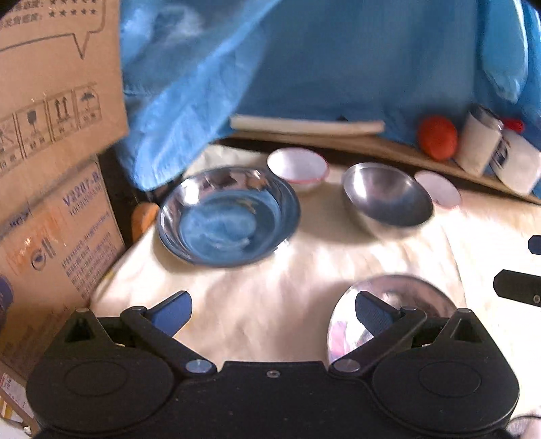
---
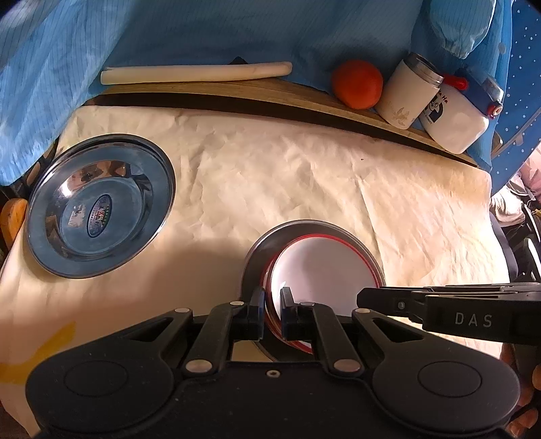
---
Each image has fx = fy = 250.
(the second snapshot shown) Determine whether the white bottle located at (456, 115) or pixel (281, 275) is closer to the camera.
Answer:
pixel (281, 275)
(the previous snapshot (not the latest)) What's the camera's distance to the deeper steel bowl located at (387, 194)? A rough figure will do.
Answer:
roughly 13 in
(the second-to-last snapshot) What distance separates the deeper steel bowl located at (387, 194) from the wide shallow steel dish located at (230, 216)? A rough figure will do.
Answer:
roughly 8 in
